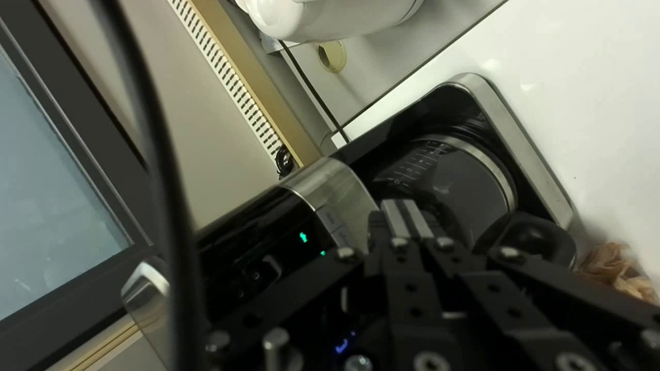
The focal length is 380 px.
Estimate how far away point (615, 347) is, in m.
0.096
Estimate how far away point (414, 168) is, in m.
0.339
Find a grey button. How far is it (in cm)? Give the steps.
Pixel: (326, 214)
Opposite edges: (321, 207), (336, 229)
Apparent size = √((336 - 321)² + (229 - 207)²) = 27 px
Actual size ≈ 1.6 cm
Depth = focal length · actual size / apparent size = 380 · 1.6 / 27 = 22.5 cm
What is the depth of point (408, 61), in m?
0.593
